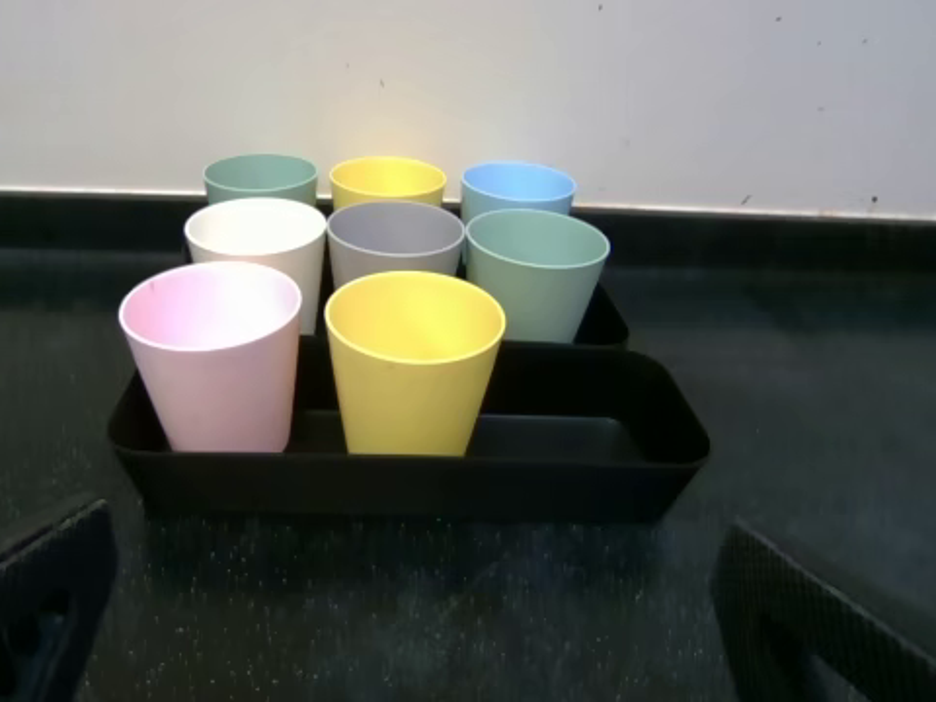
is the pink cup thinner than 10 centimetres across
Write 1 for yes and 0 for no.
1
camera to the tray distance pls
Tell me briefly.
I'd say 26.5 centimetres.
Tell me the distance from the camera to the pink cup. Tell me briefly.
Depth: 24.5 centimetres.
